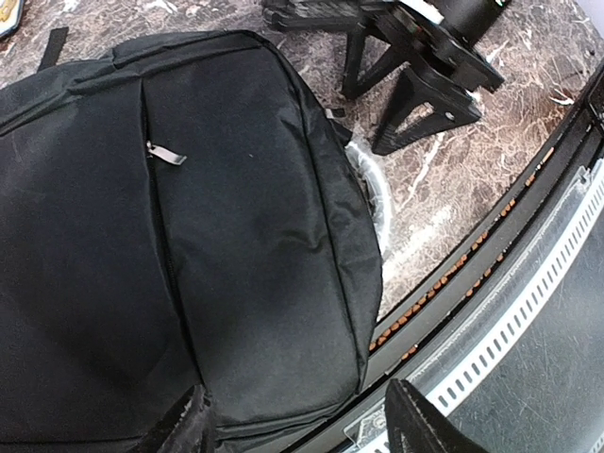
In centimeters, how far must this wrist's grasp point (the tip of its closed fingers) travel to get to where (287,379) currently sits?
11.7

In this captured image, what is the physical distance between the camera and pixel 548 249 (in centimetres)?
27.1

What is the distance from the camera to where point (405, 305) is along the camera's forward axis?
0.256 metres

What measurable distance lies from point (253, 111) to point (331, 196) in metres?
0.076

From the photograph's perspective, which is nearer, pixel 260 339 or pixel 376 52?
pixel 260 339

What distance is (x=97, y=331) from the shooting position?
0.179 m

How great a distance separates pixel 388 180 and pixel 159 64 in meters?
0.199

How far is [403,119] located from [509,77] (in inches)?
9.08

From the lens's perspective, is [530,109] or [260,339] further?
[530,109]

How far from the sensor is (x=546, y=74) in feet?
0.966

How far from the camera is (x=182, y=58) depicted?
19.7 cm

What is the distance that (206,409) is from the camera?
7.5 cm

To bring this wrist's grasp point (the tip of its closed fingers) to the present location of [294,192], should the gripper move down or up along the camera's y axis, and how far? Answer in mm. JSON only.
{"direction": "up", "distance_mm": 76}

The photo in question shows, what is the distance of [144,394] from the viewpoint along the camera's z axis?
18.3cm

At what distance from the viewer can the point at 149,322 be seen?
0.186 metres

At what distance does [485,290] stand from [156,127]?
30.5 centimetres

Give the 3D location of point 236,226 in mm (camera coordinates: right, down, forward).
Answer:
(-36, -1, 199)

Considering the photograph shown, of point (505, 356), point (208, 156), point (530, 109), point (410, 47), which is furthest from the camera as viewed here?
point (530, 109)

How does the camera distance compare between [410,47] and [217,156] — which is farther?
[217,156]

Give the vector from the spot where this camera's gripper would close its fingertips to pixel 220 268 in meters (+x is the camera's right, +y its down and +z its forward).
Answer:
(-0.048, -0.029, 0.105)

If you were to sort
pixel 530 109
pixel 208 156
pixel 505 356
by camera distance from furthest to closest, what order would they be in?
pixel 530 109
pixel 505 356
pixel 208 156

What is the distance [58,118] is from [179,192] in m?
0.116

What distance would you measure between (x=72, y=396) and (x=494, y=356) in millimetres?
364

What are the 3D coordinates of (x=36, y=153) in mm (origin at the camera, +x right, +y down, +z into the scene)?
(-187, -54, 180)

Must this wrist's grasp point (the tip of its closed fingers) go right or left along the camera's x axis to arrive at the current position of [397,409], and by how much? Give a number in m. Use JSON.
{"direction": "right", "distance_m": 0.025}

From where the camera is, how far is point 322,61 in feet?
0.863

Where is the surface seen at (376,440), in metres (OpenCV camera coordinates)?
(0.074, 0.190, 0.241)
